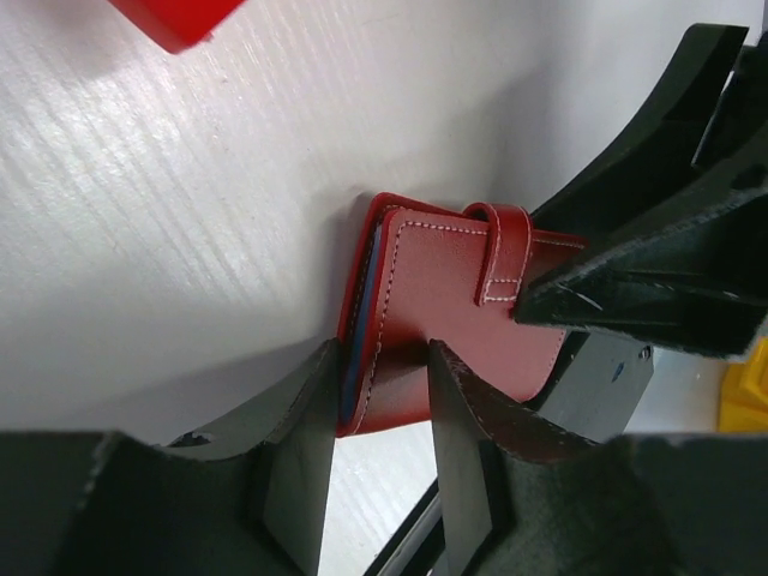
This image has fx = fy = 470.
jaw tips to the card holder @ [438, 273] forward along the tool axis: 1.8 centimeters
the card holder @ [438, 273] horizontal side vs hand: right
